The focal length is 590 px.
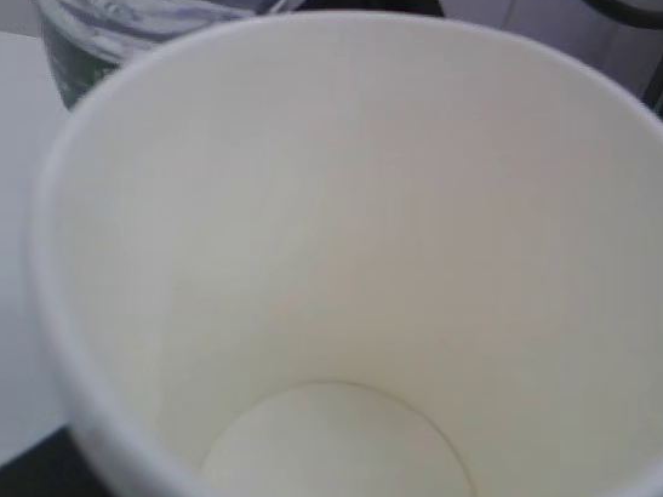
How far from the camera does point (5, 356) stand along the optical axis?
31.8 cm

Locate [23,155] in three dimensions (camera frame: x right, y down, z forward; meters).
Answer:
(-0.232, -0.070, 0.449)

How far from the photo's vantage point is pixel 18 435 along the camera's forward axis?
0.942 feet

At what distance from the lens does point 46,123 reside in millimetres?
486

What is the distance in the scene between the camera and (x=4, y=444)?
11.16 inches

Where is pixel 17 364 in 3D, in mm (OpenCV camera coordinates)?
(-163, 60, 316)

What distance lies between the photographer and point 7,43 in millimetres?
589

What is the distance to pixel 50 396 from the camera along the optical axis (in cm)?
30.4

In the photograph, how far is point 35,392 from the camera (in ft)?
1.002

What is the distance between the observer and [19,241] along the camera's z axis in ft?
1.255

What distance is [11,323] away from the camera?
33.5 centimetres
